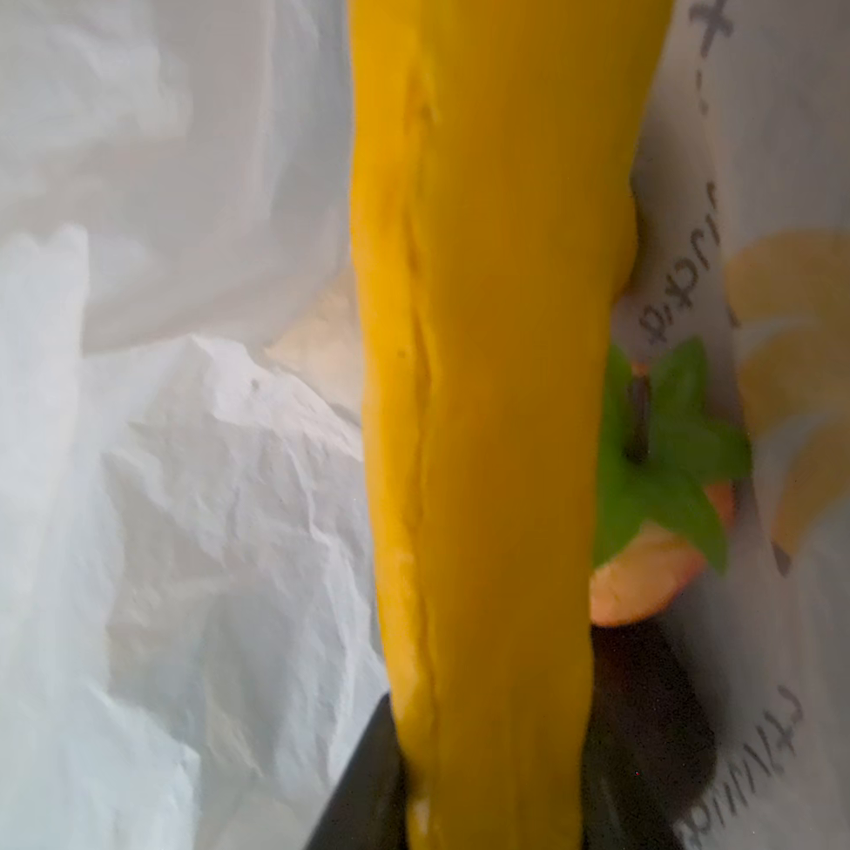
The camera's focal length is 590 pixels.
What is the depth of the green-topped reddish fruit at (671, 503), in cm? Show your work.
Actual size ~ 5.7 cm
Opposite edges: (665, 607), (682, 343)
Size in the image = sqrt((682 - 665)**2 + (607 - 343)**2) = 265 px
Depth = focal length * actual size / size in the image = 590 * 5.7 / 265 = 12.7 cm
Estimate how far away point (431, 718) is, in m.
0.063
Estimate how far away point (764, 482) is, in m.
0.123
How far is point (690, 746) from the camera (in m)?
0.149
